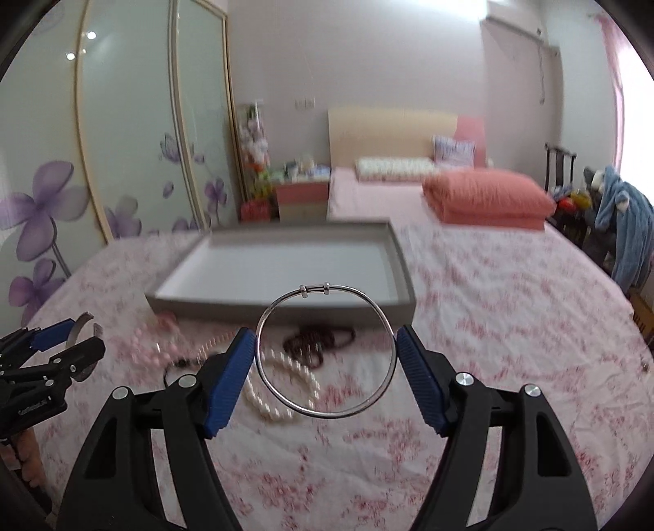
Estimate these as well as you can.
1. How much distance lies between the surface at <389, 114> and the surface at <427, 151>, point to point (metres)? A rough figure will do.
0.5
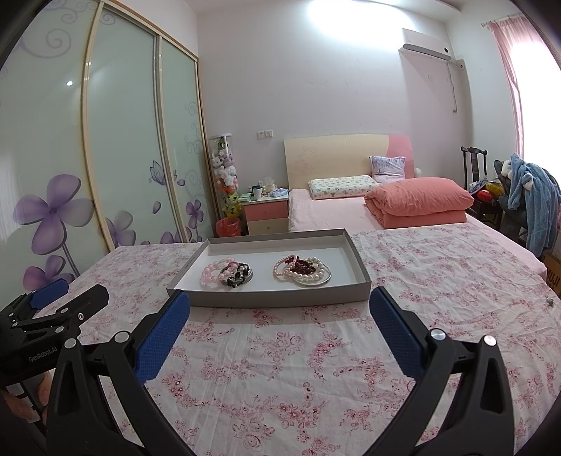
2. How much distance lies between the surface at <437, 320> and the surface at <447, 181>, point to point (metres)? A rough figure will do.
1.4
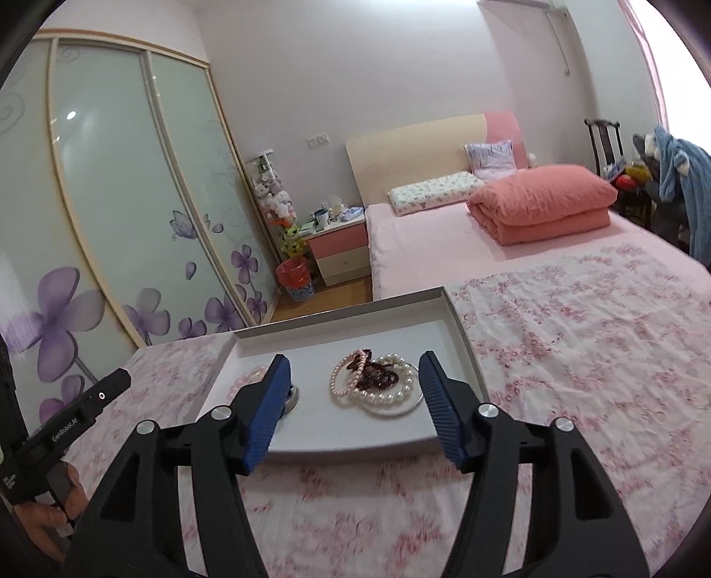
3. How much distance lies between the surface at <232, 197> and the surface at <297, 92>, point to point (metres)? A rough figure will do.
1.0
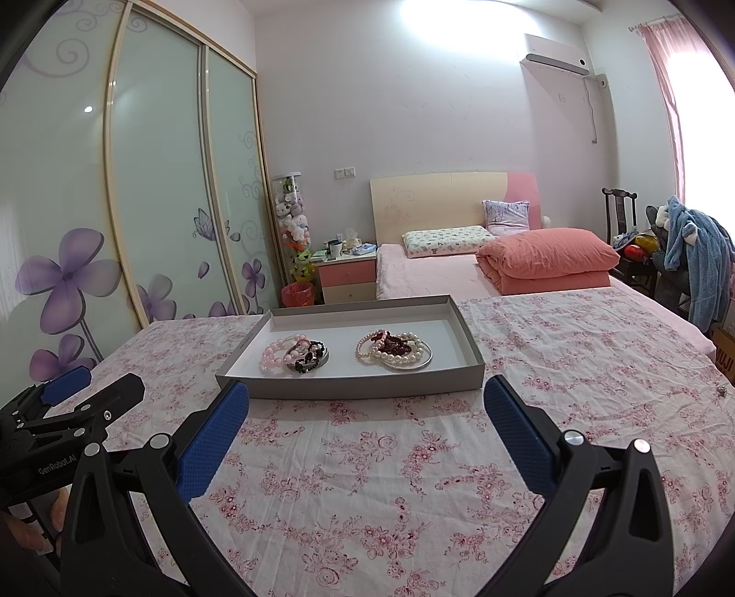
4. How much distance lies between the surface at <475, 128> and the surface at <418, 219>, point to point (metres)? A rough figure will do.
1.0
